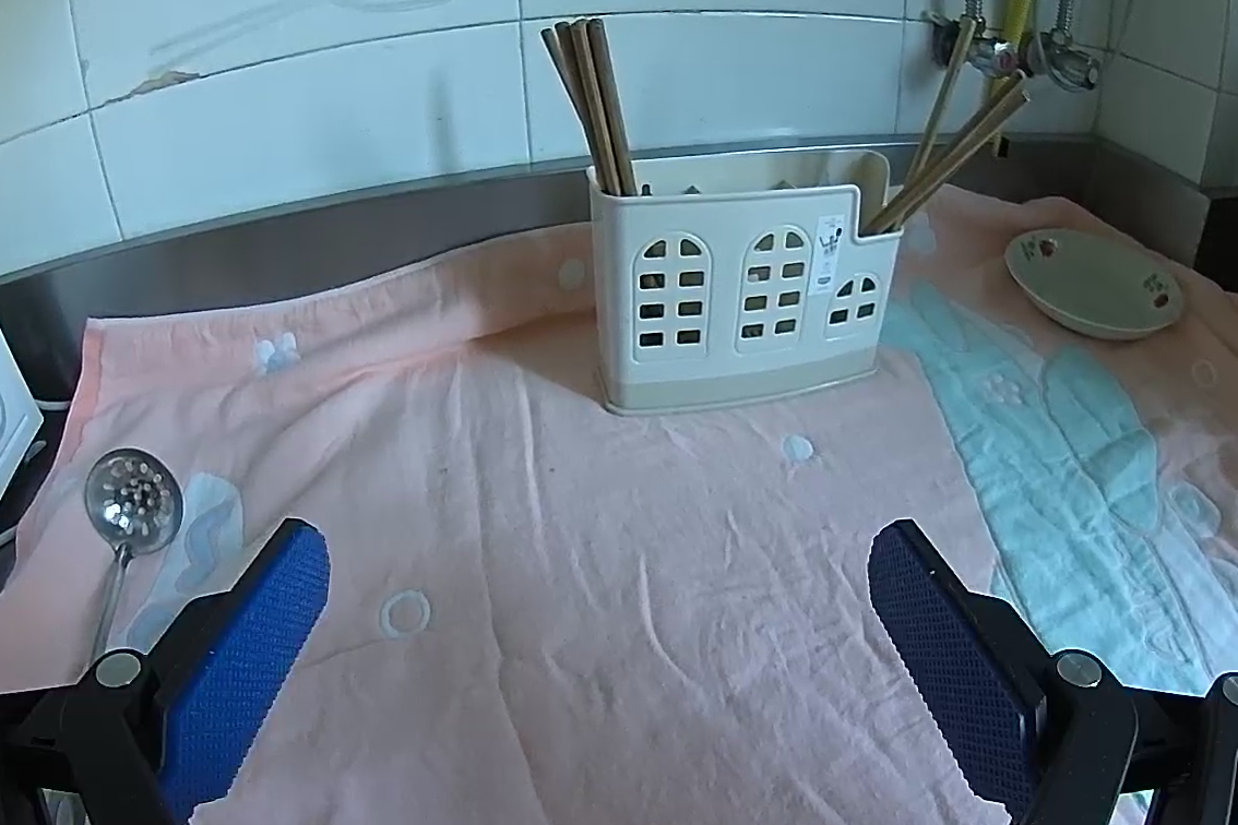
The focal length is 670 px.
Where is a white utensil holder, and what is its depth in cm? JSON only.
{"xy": [740, 307], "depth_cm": 38.6}
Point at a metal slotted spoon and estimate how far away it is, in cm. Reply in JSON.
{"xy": [129, 516], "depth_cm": 30.8}
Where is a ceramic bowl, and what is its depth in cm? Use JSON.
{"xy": [1090, 285], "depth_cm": 51.1}
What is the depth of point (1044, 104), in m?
0.572
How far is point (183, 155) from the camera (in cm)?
41.0
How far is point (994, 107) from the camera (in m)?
0.328
